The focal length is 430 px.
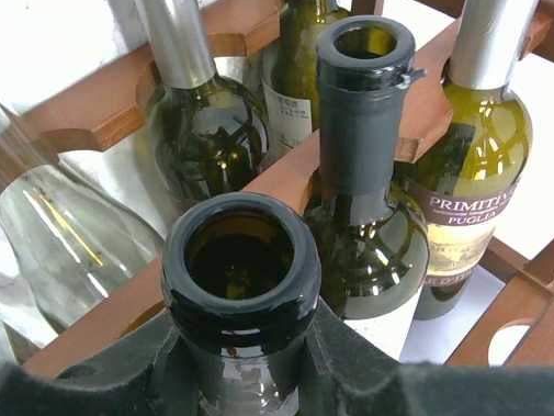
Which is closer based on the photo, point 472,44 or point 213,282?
point 213,282

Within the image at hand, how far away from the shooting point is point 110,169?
27.0 cm

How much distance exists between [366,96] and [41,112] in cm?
15.8

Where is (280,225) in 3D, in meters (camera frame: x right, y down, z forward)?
(0.001, 0.004, 0.091)

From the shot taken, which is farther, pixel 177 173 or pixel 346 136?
pixel 177 173

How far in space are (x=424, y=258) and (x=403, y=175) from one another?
5.6cm

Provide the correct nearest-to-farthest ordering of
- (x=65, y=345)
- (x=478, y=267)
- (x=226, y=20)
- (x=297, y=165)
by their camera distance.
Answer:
(x=65, y=345) < (x=297, y=165) < (x=226, y=20) < (x=478, y=267)

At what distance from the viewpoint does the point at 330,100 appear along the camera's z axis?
121 millimetres

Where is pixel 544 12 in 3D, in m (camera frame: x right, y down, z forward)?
(0.136, -0.100, 0.222)

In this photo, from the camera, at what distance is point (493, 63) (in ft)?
0.569

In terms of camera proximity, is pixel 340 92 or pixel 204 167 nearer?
pixel 340 92

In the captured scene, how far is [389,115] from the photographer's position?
12.2 cm

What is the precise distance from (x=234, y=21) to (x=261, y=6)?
20 mm

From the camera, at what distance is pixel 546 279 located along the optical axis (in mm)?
345

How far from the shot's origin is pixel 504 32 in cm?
16.3

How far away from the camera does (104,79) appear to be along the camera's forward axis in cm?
21.1

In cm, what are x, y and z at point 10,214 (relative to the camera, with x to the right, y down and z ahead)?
(-11.6, 0.3, 18.2)

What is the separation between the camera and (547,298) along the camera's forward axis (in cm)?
33.9

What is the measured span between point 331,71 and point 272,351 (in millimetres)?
72

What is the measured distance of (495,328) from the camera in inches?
13.09

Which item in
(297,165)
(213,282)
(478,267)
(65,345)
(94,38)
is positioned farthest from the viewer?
(478,267)

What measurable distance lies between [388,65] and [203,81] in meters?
0.118

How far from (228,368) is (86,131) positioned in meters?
0.142
